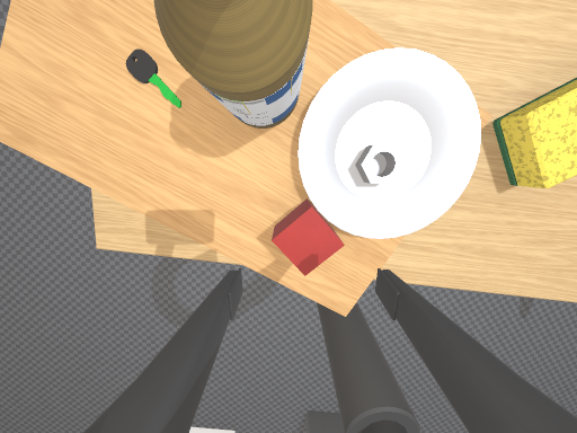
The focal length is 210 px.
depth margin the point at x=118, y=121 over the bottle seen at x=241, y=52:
10.9 centimetres
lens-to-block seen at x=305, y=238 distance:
17.3 centimetres
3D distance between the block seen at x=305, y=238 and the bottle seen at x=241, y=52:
12.5 centimetres
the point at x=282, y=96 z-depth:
12.2 centimetres
